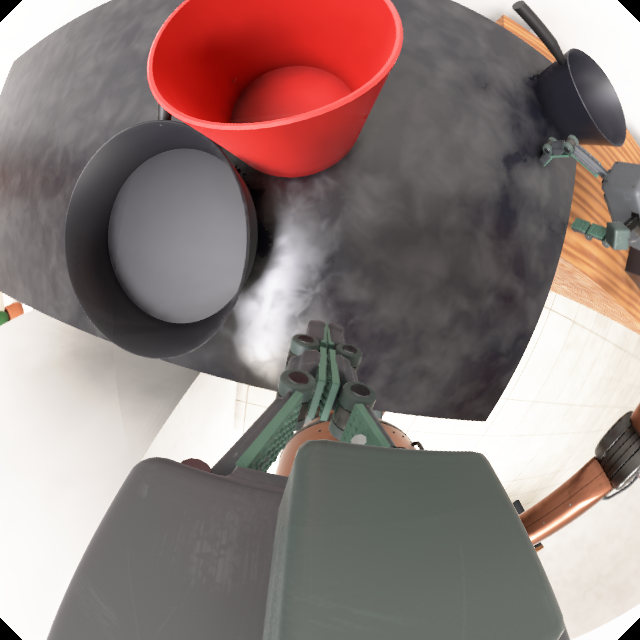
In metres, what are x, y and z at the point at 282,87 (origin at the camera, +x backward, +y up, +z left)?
(-0.219, 0.269, 0.043)

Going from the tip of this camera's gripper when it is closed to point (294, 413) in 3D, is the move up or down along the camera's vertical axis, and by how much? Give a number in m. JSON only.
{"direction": "down", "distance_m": 0.017}

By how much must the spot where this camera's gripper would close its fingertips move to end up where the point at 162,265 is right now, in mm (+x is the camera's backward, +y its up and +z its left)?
(-125, 90, 207)

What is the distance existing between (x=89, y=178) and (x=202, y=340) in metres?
0.251

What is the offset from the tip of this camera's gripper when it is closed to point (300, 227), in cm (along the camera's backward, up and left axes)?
(-11.6, 12.4, 2.4)

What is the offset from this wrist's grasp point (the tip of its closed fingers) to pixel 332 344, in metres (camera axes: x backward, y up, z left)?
(0.018, 0.005, -0.006)

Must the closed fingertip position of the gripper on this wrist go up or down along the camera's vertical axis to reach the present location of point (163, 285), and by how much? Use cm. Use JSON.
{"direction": "up", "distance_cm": 6.5}

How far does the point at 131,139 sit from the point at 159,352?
0.250 metres

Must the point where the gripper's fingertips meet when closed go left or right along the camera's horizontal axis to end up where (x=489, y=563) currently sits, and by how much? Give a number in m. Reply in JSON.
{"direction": "right", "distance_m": 0.016}

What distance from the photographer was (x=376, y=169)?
0.857ft

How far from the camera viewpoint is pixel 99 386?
55.9 centimetres

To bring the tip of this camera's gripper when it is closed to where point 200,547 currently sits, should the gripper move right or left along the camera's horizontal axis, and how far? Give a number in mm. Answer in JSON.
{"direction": "left", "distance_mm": 20}

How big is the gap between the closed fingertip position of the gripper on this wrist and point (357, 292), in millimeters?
158

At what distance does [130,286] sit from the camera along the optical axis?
30.5cm

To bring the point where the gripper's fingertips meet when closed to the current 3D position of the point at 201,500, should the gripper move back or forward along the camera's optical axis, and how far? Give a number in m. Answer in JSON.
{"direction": "back", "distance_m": 0.136}

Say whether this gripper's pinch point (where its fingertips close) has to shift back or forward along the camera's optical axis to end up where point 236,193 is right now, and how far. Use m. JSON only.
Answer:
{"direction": "forward", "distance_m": 0.096}

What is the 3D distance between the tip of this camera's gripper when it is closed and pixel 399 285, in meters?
0.179

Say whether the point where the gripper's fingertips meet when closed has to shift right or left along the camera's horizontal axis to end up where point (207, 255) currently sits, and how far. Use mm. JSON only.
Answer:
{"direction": "left", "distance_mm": 138}

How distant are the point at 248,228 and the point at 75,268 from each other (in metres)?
0.254

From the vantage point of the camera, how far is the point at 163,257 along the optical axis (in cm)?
29.2
